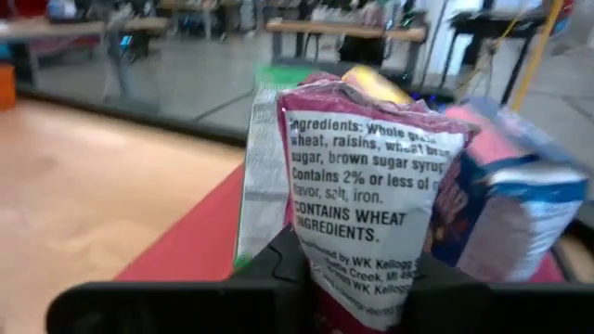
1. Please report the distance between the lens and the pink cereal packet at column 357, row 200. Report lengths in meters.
0.060
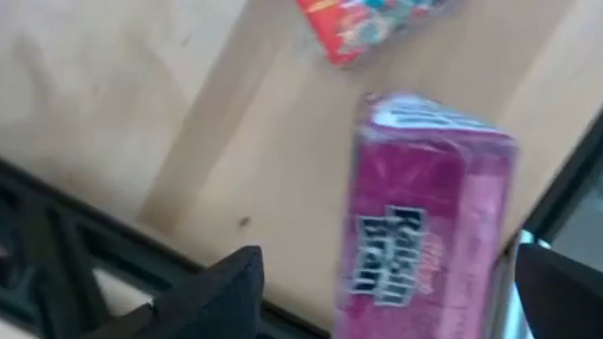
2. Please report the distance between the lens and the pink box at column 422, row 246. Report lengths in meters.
0.116
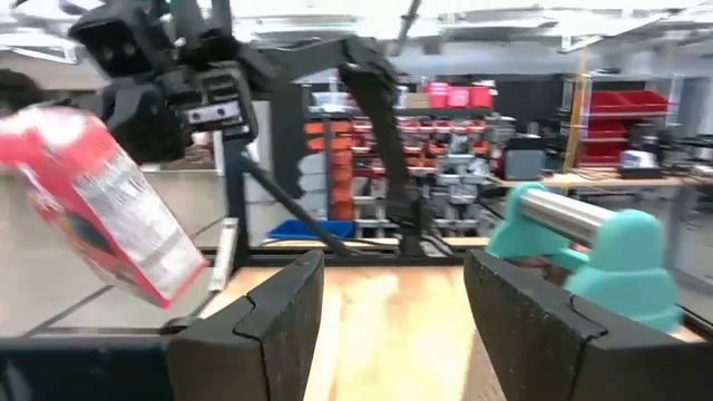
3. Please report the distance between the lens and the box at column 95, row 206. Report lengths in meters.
0.190
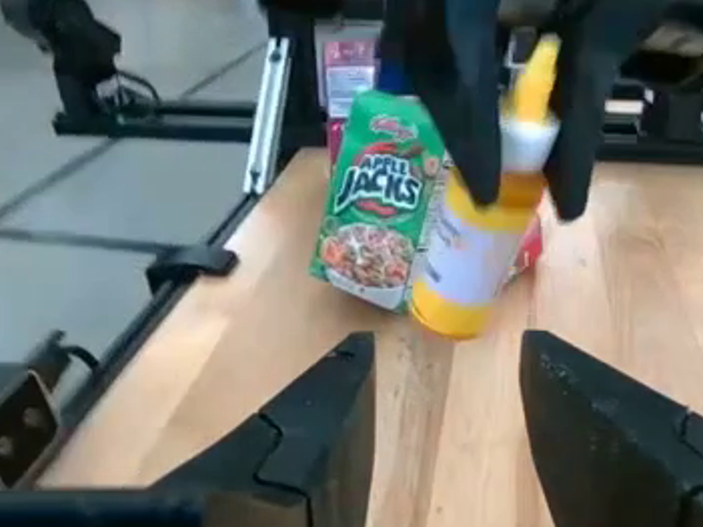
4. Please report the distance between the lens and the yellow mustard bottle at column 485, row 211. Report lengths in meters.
0.219
